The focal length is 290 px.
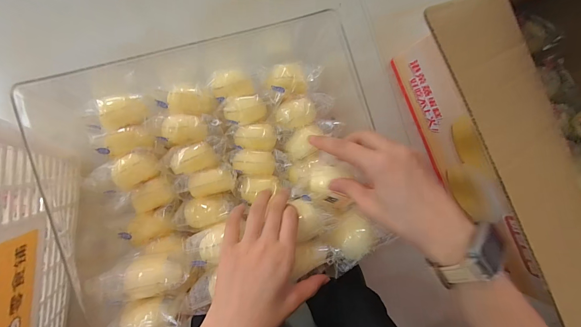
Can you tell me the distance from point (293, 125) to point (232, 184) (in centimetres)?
11.1

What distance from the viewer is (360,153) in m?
0.262

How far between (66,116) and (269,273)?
0.338 metres

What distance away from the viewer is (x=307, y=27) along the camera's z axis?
1.315 feet

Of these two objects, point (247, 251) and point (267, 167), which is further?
point (267, 167)

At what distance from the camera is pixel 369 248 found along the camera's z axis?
1.096 feet

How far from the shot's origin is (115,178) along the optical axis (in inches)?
13.44

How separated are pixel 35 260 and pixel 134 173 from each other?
0.127m

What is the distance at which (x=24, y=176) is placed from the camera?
0.887ft

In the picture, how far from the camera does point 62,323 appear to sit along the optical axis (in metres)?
0.375

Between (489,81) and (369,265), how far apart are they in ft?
1.075

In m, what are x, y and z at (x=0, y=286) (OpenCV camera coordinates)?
(-0.252, 0.107, 0.248)

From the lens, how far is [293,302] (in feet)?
0.929

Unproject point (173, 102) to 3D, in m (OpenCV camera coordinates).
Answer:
(-0.148, -0.076, 0.362)

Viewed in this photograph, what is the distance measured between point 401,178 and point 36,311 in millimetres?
397

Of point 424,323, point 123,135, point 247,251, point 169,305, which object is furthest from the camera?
point 424,323

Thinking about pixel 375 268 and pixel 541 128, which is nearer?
pixel 541 128

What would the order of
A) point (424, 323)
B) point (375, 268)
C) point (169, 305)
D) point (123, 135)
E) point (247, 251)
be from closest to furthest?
point (247, 251) → point (169, 305) → point (123, 135) → point (424, 323) → point (375, 268)

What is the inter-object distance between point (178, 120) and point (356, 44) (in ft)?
1.047

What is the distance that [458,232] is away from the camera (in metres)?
0.235

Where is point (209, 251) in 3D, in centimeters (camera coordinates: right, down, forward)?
(-8.6, 9.2, 30.5)

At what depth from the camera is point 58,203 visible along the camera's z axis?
34.3 centimetres

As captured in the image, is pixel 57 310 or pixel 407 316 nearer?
pixel 57 310
